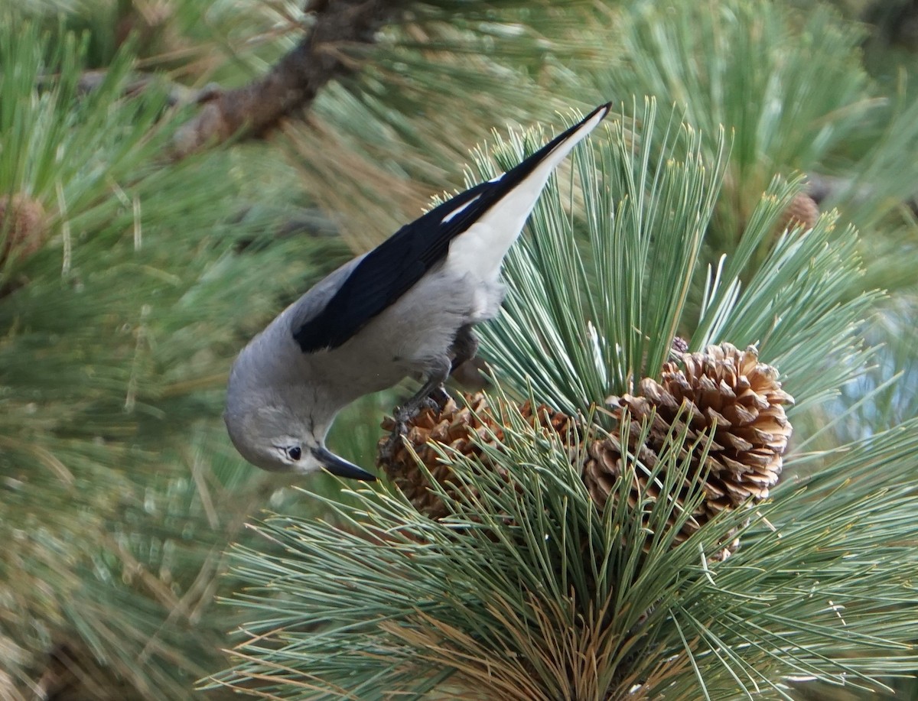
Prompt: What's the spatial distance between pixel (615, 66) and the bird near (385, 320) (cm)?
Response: 16.8 centimetres.

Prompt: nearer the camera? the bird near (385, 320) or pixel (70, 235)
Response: Pixel (70, 235).

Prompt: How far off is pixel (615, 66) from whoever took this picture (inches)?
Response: 26.8 inches.

